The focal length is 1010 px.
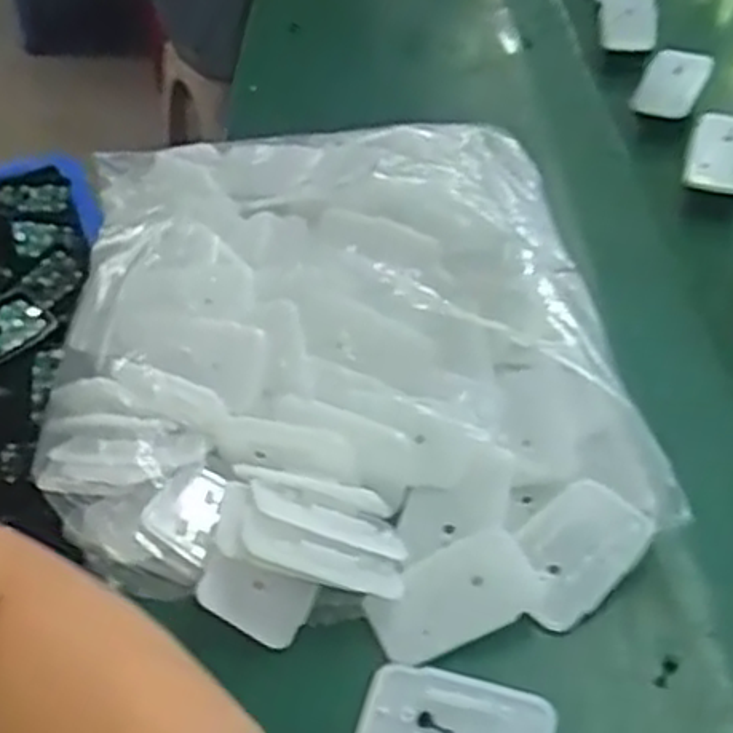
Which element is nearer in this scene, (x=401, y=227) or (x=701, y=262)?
(x=401, y=227)

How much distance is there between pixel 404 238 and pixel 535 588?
0.20 meters

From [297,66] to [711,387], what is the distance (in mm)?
602

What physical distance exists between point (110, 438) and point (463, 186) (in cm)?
23.4

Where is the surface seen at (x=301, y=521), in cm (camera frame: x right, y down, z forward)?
(-2.7, 6.4, 41.7)

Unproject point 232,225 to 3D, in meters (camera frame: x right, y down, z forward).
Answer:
(-0.073, -0.076, 0.551)

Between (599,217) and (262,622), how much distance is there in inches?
17.41

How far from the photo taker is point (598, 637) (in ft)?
1.33

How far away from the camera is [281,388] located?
1.592 ft

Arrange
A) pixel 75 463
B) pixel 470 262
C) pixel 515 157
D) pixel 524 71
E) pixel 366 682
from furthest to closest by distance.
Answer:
pixel 524 71
pixel 515 157
pixel 470 262
pixel 75 463
pixel 366 682

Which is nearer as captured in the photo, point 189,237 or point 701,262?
point 189,237

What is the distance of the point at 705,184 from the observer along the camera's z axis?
0.64 m

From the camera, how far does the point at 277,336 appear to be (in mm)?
484

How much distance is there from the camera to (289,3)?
106.6cm

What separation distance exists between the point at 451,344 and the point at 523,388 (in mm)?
42

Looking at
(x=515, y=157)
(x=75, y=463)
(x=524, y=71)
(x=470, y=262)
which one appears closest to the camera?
(x=75, y=463)

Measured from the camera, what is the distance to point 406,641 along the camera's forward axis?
0.40 meters

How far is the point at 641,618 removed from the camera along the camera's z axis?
0.41 metres

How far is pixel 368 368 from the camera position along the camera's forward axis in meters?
0.48

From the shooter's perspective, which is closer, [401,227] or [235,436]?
[235,436]

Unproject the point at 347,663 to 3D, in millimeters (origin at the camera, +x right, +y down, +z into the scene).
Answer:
(-8, 118, 401)

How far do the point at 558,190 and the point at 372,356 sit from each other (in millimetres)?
362

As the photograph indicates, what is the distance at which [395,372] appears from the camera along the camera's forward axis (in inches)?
18.91
